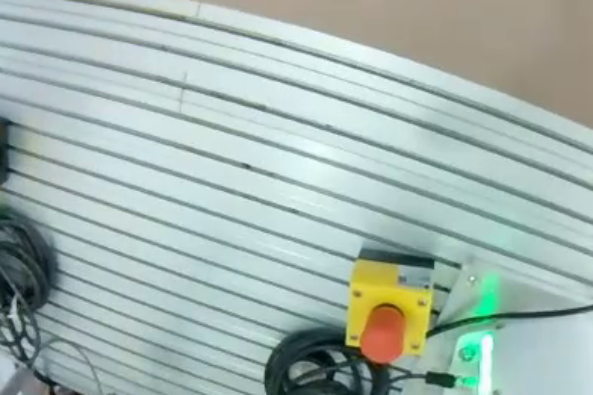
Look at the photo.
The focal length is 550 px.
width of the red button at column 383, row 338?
roughly 3.5 centimetres
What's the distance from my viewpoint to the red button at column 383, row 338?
roughly 45.4 centimetres
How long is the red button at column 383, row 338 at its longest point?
roughly 5.0 centimetres
